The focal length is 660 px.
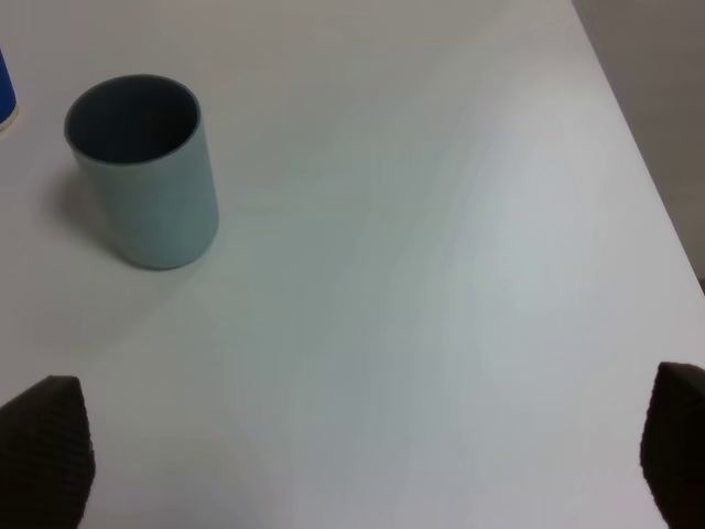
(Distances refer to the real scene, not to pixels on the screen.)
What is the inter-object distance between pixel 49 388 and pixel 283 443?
23.2 cm

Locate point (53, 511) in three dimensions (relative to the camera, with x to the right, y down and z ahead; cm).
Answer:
(-4.7, 3.8, 10.6)

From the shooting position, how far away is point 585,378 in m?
0.359

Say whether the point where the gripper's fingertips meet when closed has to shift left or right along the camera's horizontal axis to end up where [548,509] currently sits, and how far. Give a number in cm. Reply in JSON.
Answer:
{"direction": "right", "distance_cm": 8.8}

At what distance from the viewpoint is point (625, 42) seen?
813 mm

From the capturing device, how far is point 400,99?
1.657 feet

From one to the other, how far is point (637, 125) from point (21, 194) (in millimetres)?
801

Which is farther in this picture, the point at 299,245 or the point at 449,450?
the point at 299,245

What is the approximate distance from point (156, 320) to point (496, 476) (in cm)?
20.0

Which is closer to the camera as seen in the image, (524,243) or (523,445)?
(523,445)

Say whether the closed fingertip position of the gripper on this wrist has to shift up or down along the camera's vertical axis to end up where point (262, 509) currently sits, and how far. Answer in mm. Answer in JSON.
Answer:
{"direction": "down", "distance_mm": 81}

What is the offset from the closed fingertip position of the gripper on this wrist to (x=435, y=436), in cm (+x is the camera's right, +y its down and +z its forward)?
(3.8, 5.4, 21.6)

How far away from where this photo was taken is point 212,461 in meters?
0.324

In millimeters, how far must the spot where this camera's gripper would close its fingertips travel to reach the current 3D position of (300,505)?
210

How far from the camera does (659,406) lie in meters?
0.117

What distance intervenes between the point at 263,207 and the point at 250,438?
159 mm

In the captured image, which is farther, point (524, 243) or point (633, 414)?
point (524, 243)

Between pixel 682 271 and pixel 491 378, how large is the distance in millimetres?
147

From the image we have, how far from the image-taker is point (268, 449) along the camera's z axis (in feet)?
1.079

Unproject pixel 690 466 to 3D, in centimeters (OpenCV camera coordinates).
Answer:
(5.5, 3.2, 10.8)

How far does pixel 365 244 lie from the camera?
41.4cm

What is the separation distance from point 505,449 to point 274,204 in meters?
0.209

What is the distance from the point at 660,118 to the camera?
3.036 feet

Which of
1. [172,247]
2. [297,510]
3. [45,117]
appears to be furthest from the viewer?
[45,117]

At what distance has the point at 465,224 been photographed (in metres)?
0.427

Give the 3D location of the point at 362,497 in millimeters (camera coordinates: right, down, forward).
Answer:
(6, 108, 315)

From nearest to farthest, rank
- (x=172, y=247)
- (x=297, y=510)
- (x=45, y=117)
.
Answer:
(x=297, y=510) → (x=172, y=247) → (x=45, y=117)
